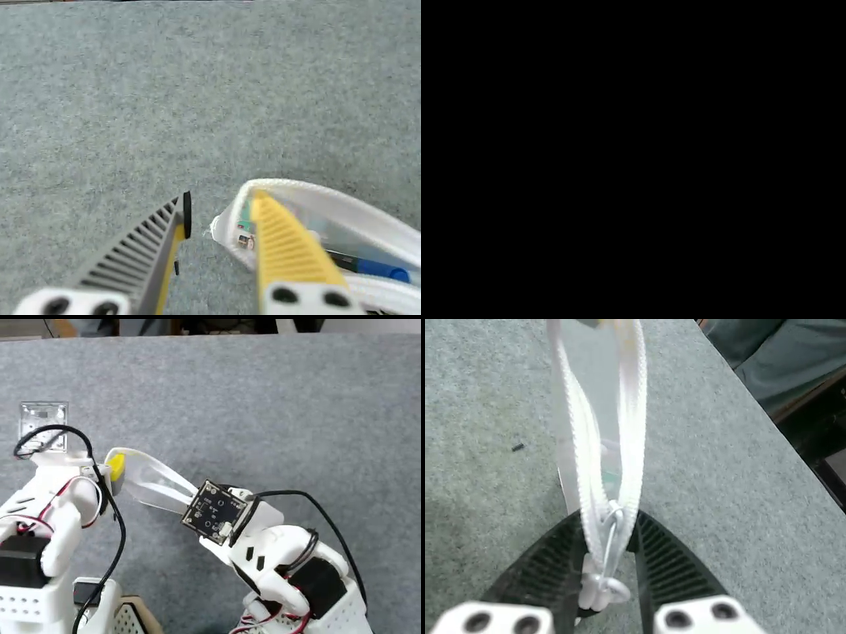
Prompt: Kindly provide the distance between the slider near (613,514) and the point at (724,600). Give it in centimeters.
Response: 5.6

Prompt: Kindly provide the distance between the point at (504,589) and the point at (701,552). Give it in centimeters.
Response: 28.4

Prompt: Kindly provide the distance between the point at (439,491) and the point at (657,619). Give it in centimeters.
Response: 25.9

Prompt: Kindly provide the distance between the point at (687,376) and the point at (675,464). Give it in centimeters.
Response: 16.4

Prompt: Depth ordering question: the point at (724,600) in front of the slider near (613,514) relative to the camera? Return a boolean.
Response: True

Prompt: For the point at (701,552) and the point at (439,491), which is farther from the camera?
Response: point at (701,552)

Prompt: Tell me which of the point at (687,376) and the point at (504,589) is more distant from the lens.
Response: point at (687,376)

